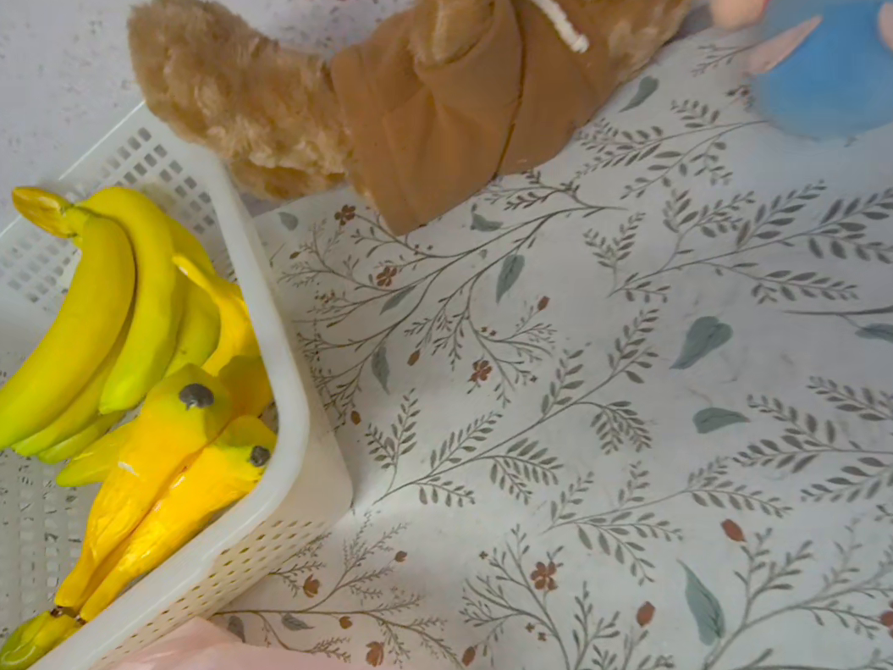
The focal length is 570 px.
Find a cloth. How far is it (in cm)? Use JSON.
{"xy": [467, 120], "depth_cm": 30.3}
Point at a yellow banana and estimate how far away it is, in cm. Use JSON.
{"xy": [235, 470], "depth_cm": 24.3}
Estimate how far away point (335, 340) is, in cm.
38.5
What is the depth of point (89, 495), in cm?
43.3
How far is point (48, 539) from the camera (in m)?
0.39
